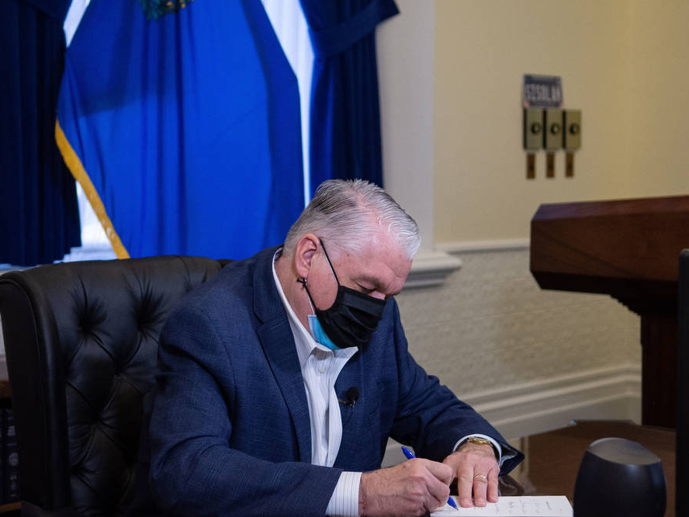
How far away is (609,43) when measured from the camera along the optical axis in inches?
184

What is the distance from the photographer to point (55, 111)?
3024mm

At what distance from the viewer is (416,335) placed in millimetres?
3977

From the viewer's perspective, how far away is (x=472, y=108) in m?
4.15

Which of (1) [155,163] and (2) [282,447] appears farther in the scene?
(1) [155,163]

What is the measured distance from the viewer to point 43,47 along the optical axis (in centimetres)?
300

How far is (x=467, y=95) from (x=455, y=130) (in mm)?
184

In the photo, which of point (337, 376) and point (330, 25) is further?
point (330, 25)

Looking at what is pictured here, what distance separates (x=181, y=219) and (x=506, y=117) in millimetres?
1755

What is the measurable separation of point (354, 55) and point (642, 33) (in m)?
1.84

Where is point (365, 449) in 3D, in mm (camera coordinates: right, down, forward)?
(41, 382, 1769)

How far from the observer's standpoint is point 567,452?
1731mm

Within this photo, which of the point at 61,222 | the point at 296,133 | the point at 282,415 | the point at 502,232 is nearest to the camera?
the point at 282,415

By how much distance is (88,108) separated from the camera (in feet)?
10.2

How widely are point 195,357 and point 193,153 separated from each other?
199 centimetres

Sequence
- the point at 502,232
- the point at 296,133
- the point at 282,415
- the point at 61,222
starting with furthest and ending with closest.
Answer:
the point at 502,232, the point at 296,133, the point at 61,222, the point at 282,415

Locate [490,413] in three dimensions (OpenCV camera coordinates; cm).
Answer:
(72, 76, 430)

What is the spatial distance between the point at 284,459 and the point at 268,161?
2140 mm

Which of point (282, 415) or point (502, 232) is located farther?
point (502, 232)

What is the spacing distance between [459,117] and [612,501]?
10.7 feet

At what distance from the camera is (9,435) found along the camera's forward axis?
2533 millimetres

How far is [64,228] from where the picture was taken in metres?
3.07

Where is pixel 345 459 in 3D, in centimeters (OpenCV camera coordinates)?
(0, 39, 173)
